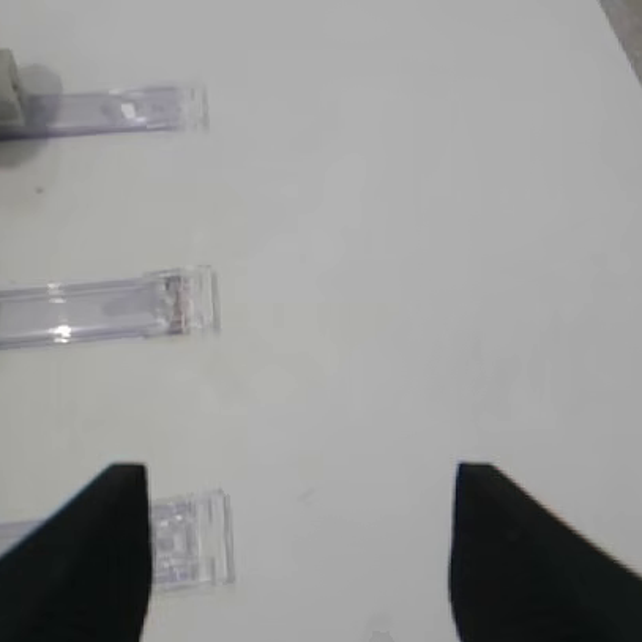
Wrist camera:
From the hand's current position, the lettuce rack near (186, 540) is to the left.
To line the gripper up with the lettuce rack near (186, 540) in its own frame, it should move 4.8 cm to the left and 12.6 cm down.
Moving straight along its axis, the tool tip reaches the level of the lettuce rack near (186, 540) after 17.1 cm.
